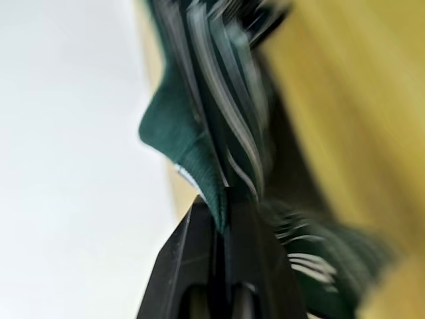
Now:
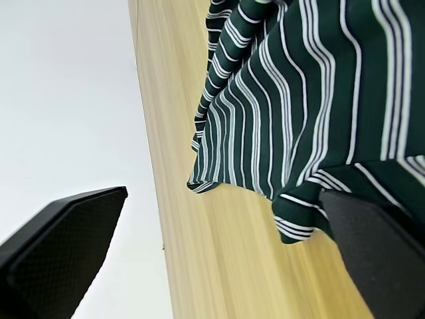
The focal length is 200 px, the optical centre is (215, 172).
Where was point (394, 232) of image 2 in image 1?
on the gripper
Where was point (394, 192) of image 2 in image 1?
on the gripper
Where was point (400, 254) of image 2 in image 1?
on the gripper
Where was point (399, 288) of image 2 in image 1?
on the gripper
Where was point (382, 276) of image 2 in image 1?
on the gripper
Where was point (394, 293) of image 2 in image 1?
on the gripper
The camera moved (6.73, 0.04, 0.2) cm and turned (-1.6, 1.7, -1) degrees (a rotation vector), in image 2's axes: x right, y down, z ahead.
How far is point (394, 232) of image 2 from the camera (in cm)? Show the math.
Match in image 1: it moves with the camera, so can't triangulate
Depth ≈ 5.3 cm
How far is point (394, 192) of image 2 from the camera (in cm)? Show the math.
Match in image 1: it moves with the camera, so can't triangulate
Depth ≈ 8.5 cm
